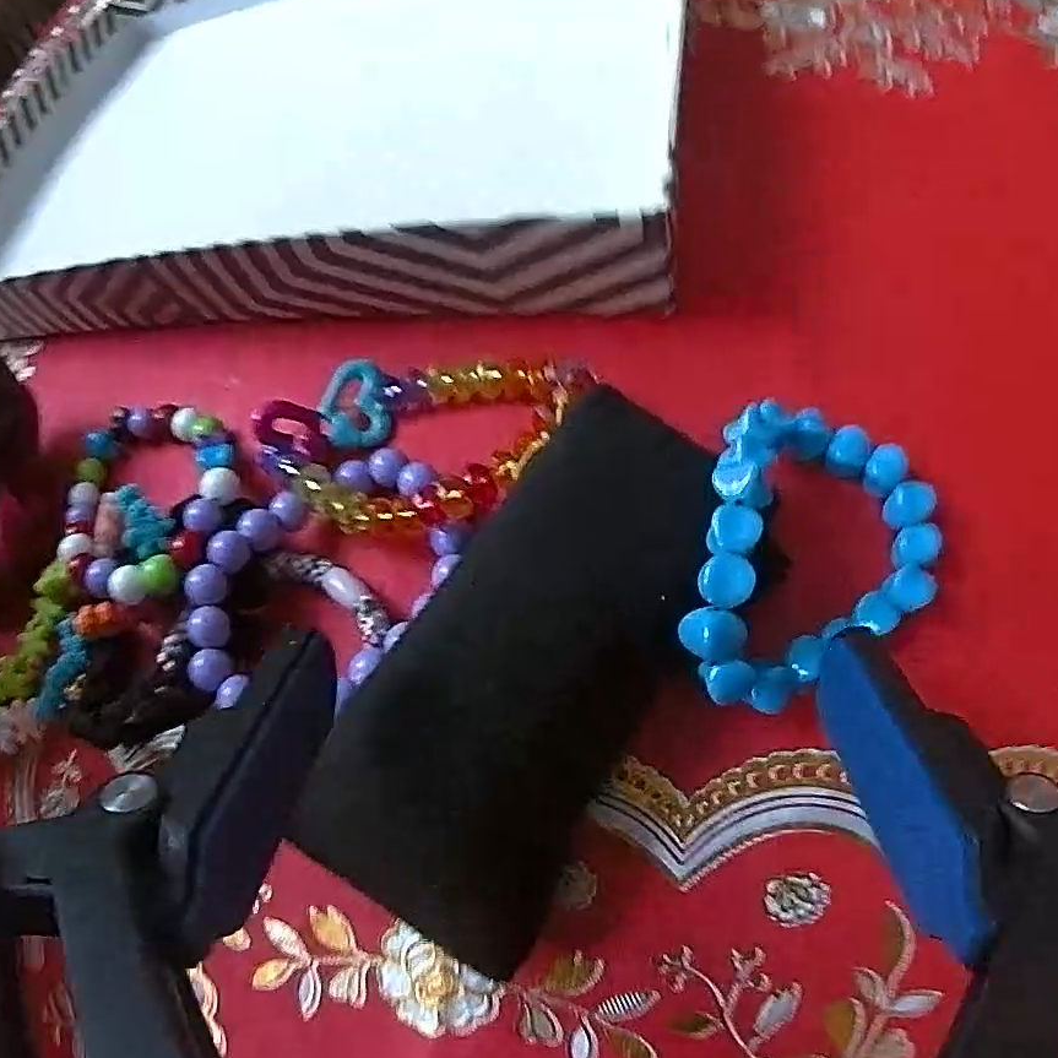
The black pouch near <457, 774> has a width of 4 cm.
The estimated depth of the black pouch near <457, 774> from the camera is 12 cm.
